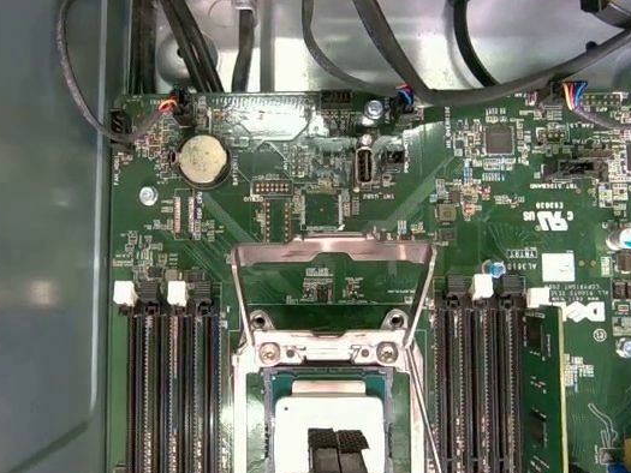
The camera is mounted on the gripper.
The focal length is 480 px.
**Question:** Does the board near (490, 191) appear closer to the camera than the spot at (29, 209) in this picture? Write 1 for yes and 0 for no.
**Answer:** 0

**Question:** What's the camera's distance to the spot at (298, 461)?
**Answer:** 17.7 cm

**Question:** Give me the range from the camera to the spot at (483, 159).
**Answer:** 20.1 cm

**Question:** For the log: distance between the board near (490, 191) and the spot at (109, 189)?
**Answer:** 15.9 cm

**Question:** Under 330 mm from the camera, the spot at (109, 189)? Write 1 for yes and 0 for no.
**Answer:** 1

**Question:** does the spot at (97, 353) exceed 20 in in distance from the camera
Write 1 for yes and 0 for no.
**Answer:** 0

